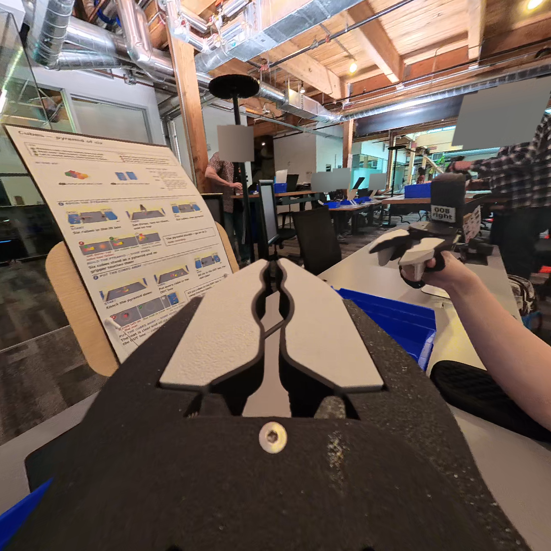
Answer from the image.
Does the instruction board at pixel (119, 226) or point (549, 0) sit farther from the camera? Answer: point (549, 0)
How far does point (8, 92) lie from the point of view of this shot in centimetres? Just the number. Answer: 282.3
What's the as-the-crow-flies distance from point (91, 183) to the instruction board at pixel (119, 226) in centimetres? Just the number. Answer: 9.0
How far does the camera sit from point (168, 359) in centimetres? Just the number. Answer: 7.0
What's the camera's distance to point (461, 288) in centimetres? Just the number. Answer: 40.4
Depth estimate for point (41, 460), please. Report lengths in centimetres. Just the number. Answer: 37.8
